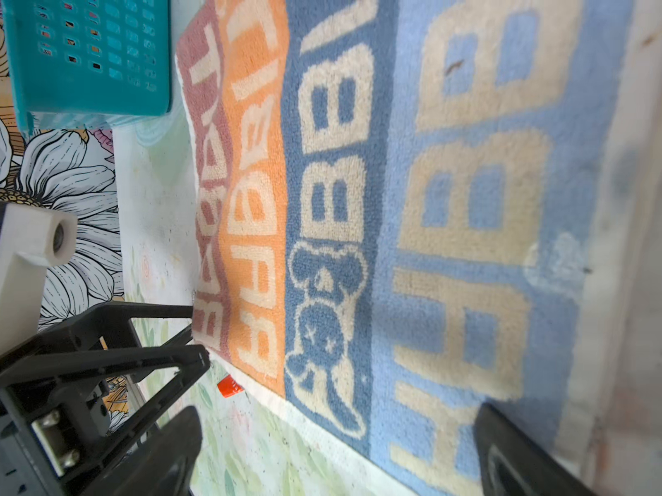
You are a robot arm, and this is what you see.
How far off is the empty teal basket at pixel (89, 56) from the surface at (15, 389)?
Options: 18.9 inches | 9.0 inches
9.0 inches

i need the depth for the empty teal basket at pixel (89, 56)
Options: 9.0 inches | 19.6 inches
9.0 inches

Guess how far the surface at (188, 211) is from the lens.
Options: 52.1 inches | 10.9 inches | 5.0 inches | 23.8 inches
10.9 inches

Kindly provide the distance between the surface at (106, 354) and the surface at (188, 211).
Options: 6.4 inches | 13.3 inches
6.4 inches

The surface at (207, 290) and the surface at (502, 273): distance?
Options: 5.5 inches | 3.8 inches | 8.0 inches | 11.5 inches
8.0 inches

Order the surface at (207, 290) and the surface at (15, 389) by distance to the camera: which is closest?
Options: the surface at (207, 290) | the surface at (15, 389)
the surface at (15, 389)

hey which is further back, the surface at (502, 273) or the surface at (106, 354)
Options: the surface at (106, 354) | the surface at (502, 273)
the surface at (106, 354)

